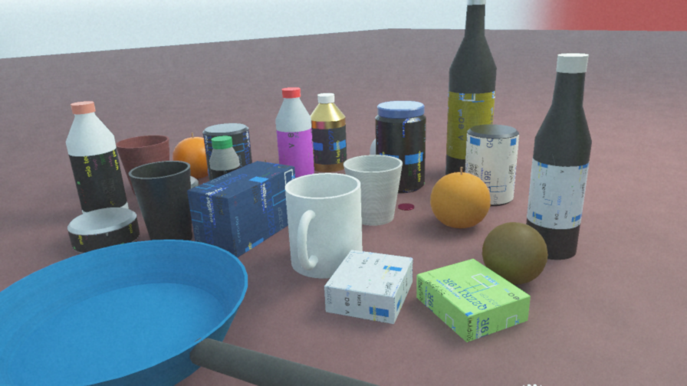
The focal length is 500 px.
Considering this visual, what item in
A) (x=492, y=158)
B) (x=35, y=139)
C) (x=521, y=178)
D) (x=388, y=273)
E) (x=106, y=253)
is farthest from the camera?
(x=35, y=139)

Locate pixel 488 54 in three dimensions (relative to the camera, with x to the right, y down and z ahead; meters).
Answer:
(0.231, -0.220, 0.792)

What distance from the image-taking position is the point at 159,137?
0.88 metres

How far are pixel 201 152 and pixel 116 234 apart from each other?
0.28m

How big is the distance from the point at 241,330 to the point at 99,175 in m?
0.39

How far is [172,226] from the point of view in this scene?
640mm

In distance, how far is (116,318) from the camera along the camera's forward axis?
49.8 centimetres

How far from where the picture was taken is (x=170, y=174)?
67.8cm

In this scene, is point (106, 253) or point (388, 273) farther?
point (106, 253)

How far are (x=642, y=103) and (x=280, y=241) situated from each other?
1.24 metres

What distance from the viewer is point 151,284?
0.56 metres

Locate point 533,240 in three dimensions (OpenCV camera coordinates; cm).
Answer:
(19.4, 4.9, 50.7)

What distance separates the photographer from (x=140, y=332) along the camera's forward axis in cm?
47.5

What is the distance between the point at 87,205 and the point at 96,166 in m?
0.06

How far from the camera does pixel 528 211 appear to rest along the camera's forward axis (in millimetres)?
598

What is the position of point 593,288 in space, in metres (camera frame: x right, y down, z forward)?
(0.264, 0.101, 0.526)

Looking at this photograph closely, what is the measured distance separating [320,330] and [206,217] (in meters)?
0.23

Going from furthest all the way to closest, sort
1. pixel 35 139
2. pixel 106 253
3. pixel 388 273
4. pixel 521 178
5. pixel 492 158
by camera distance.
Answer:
pixel 35 139, pixel 521 178, pixel 492 158, pixel 106 253, pixel 388 273

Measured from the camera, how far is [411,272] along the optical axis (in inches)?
21.20

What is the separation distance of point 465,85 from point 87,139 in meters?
0.57

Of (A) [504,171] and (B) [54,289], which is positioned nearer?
(B) [54,289]

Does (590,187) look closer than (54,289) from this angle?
No

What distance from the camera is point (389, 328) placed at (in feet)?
1.55
